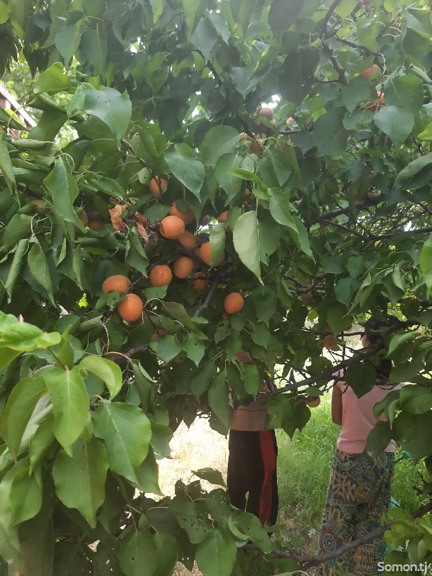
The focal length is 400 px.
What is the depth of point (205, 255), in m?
0.979
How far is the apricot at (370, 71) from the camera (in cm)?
106.2
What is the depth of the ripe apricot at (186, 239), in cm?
101.5
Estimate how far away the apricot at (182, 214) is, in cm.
96.4
